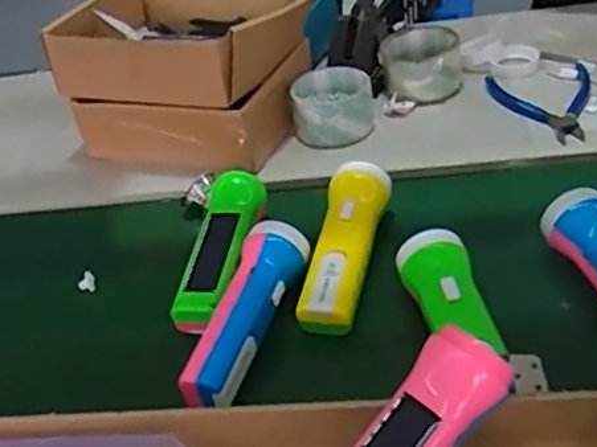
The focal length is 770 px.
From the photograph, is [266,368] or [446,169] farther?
[446,169]

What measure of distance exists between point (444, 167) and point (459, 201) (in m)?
0.056

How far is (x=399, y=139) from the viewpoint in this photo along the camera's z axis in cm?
79.3

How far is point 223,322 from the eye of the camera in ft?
1.845

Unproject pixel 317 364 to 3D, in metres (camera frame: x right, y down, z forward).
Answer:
(0.015, 0.111, 0.605)

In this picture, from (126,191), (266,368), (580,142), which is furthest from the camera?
(126,191)

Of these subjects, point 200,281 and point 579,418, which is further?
point 200,281

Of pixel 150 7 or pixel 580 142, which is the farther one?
pixel 150 7

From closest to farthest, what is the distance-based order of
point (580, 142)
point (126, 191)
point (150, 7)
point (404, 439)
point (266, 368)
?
1. point (404, 439)
2. point (266, 368)
3. point (580, 142)
4. point (126, 191)
5. point (150, 7)

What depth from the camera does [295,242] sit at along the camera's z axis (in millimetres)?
629

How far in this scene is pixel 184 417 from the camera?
1.586 ft

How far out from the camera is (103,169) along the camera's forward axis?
839mm

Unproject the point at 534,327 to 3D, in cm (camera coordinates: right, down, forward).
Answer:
(16.9, 7.4, 55.5)

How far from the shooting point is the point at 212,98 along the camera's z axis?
2.394 ft

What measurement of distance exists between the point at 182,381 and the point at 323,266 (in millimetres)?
146

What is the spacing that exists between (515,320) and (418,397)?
0.506 ft

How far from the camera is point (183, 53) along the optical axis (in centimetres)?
71.1

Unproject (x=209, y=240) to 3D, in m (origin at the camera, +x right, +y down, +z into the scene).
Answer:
(-0.075, 0.014, 0.653)

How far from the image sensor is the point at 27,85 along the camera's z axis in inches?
40.56

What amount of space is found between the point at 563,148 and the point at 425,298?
26.0 cm

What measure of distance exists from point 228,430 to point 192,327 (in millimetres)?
140

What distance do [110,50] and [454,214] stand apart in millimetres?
362

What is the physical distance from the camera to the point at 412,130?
2.636 feet
